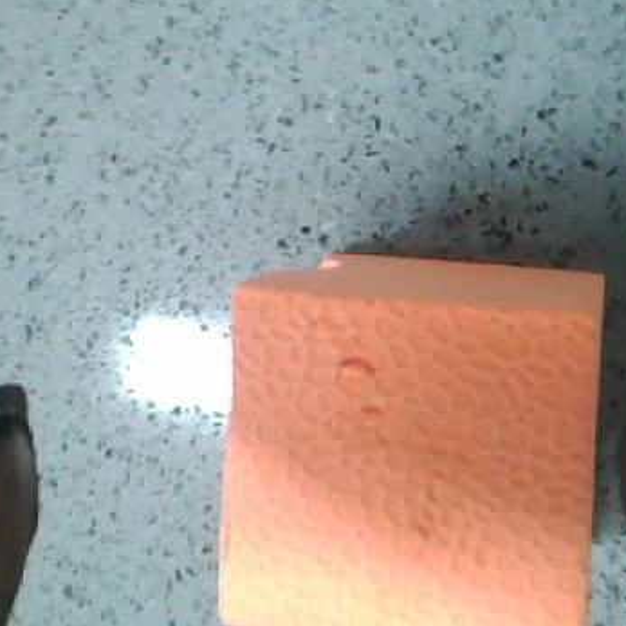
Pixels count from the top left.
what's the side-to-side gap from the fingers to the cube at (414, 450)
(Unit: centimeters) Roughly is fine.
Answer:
right 1 centimeter
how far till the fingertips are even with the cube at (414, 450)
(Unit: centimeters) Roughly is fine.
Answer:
2 centimeters
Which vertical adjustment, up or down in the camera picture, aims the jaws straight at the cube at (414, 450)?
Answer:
down
